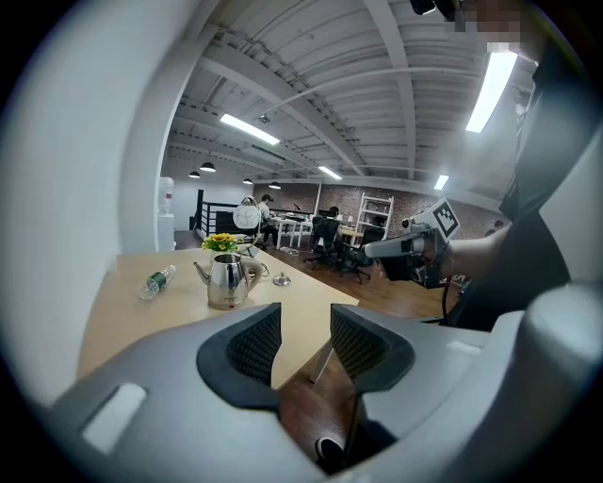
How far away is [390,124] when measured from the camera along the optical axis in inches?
76.39

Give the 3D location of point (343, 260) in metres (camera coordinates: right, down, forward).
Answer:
(0.852, 0.473, 2.933)

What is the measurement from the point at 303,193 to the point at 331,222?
3.109 meters

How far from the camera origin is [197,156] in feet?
14.044

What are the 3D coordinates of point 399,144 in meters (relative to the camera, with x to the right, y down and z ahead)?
(2.113, -2.072, 2.455)

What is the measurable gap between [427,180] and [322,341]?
535.5 centimetres

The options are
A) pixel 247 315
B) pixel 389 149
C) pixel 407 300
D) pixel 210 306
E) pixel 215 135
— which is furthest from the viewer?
pixel 215 135

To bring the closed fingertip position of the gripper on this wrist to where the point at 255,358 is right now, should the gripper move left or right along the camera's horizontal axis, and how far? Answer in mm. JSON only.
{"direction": "left", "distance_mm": 35}

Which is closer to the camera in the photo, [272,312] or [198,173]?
[272,312]

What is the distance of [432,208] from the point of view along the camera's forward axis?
0.651ft

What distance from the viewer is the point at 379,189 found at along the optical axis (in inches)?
173.04

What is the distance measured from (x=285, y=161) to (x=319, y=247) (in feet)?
11.803

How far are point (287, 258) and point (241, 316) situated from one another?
10.170ft

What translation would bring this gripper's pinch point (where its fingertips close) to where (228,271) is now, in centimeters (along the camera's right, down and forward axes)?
(-25.9, 5.7, 33.1)

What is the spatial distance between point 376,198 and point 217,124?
4.982m

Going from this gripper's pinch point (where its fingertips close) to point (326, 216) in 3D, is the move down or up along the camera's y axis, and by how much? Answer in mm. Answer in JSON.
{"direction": "up", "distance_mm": 512}

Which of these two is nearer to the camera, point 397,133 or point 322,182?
point 397,133

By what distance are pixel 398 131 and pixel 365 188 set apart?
2.642 meters

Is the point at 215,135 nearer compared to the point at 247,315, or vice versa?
the point at 247,315

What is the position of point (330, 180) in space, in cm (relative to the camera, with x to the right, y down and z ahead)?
(103.9, -223.2, 520.6)

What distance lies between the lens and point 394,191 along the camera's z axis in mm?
4131

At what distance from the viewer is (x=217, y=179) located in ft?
16.409

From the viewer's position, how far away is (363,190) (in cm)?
468.0

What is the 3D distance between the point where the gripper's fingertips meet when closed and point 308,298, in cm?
54.7

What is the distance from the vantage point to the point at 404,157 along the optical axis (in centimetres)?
285.6

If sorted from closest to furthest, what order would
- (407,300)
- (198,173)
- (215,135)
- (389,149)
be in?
(407,300), (389,149), (215,135), (198,173)

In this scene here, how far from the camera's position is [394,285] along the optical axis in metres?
2.531
